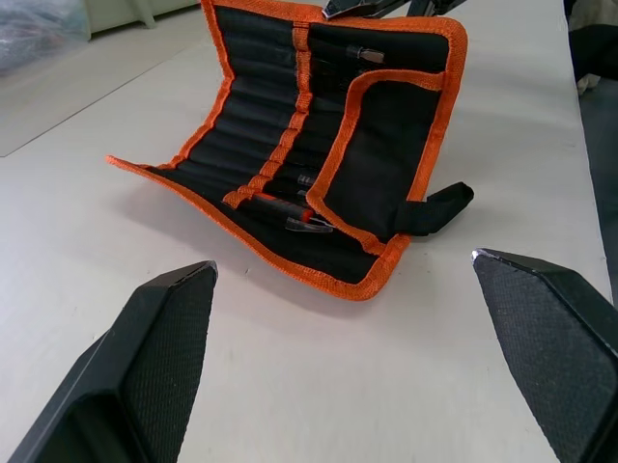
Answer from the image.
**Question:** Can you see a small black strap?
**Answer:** Yes.

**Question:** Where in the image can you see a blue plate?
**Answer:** No blue plate in view.

